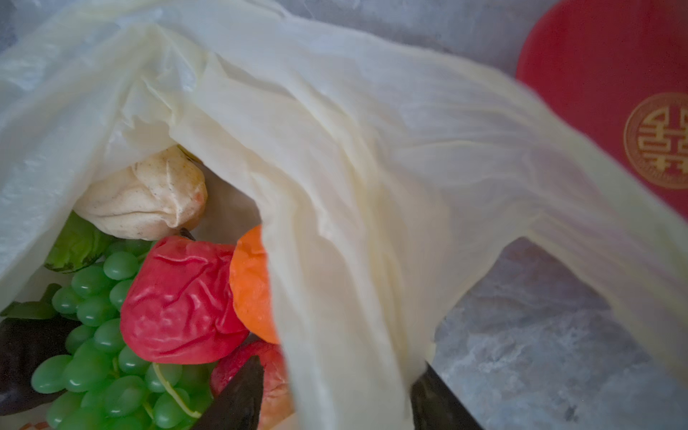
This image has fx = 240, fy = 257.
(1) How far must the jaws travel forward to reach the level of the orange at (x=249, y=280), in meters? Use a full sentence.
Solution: Projected onto the approach axis, the distance from the fingertips to the orange at (x=249, y=280) comes to 0.033m.
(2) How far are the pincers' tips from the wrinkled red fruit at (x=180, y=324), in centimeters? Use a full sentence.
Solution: From the fingertips, the distance to the wrinkled red fruit at (x=180, y=324) comes to 8.0cm.
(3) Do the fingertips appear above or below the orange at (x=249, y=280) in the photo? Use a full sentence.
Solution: The fingertips appear below the orange at (x=249, y=280) in the photo.
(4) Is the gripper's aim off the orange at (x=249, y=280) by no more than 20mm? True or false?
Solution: false
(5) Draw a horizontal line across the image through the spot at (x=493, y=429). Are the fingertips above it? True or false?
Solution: True.
